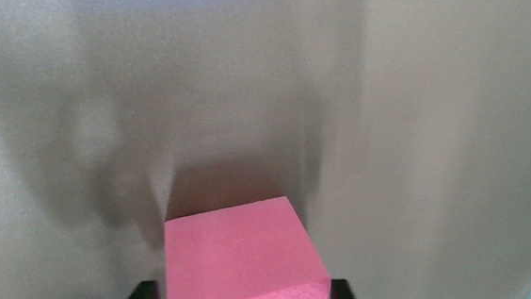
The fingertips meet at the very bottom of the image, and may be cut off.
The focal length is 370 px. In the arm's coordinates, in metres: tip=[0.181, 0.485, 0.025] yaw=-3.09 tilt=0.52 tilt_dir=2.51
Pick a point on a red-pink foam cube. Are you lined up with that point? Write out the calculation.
Red-pink foam cube: at (249, 282)
Going straight down, the gripper lands at: (244, 290)
Gap right in the image ≈ -0.006 m
Gap up in the image ≈ 0.026 m
Image right, in the arm's axes = (cos(yaw), sin(yaw)) = (cos(-3.09), sin(-3.09)) = (-0.999, -0.052)
Image up, in the arm's axes = (-sin(yaw), cos(yaw)) = (0.052, -0.999)
Move = gap right * image right + gap up * image up = -0.006 * (-0.999, -0.052) + 0.026 * (0.052, -0.999) = (0.007, -0.026) m
New position = tip + move = (0.181, 0.485) + (0.007, -0.026) = (0.188, 0.459) m
Distance to move = sqrt(0.007^2 + (-0.026)^2) = 0.027 m
Lined up (within 0.02 m)? 0.027 >= 0.02, so no
